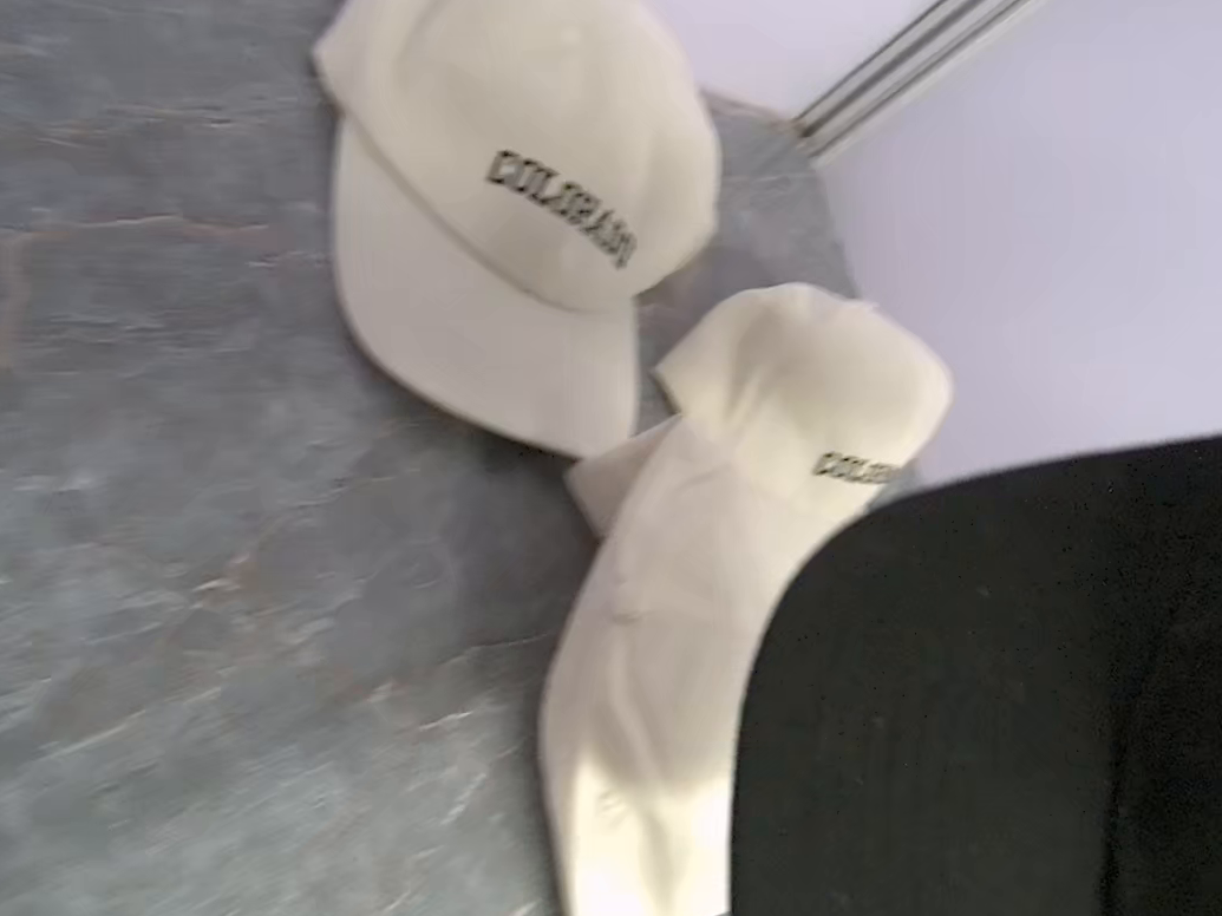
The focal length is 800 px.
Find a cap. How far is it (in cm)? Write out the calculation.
Pixel: (523, 194)
Endpoints: (336, 101), (699, 248)
Apparent size = √((699 − 336)² + (248 − 101)²) = 392 px
True size ≈ 19.0 cm
Depth = focal length × true size / apparent size = 800 × 19.0 / 392 = 38.8 cm
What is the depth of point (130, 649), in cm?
25.6
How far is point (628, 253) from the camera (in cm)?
40.4
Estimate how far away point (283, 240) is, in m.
0.328
